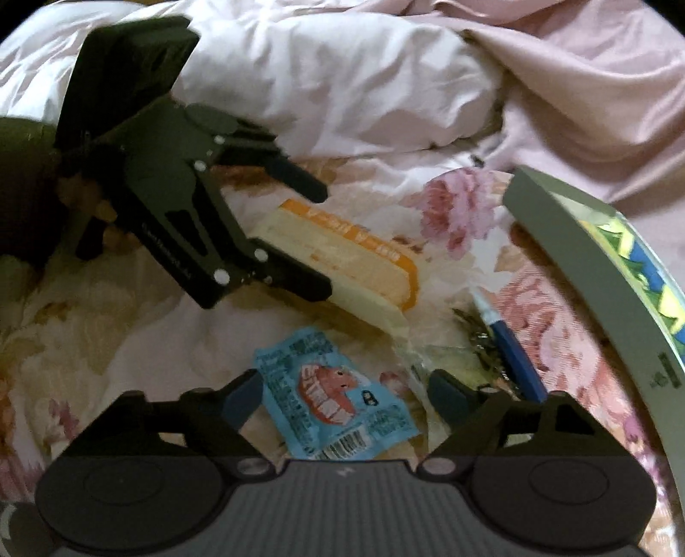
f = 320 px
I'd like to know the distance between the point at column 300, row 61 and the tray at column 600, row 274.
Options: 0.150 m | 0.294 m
0.294 m
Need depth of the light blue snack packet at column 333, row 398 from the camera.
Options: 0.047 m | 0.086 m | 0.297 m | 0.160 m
0.160 m
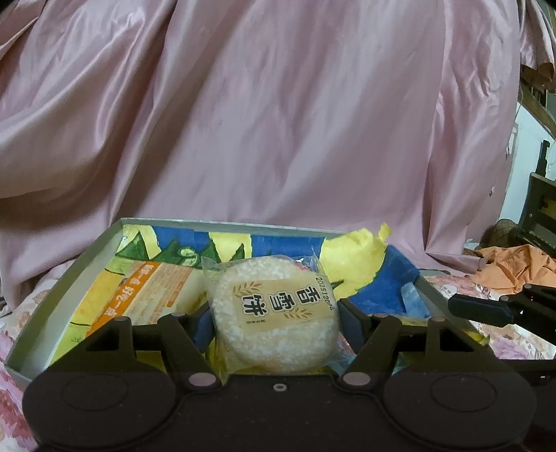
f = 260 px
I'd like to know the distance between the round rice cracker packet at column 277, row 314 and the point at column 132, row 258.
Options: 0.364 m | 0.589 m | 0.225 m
0.225 m
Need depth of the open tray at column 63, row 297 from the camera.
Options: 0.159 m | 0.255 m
0.159 m
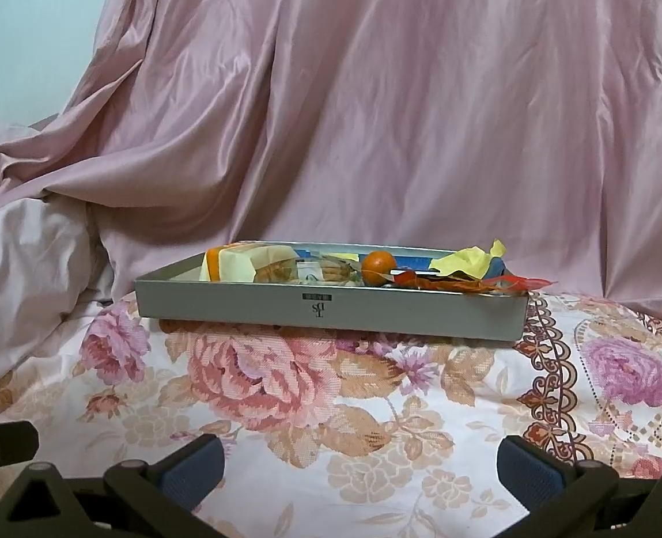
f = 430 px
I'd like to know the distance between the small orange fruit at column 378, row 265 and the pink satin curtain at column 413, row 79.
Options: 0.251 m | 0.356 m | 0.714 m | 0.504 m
0.356 m
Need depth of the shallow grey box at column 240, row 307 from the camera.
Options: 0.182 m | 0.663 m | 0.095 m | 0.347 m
0.347 m
